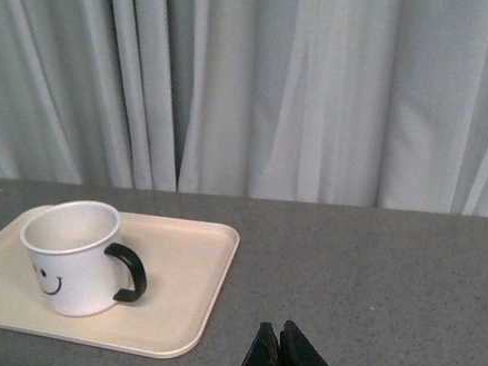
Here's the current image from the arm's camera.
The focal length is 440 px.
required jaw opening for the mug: 0.084 meters.
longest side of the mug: 0.121 meters.
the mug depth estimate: 0.400 meters.
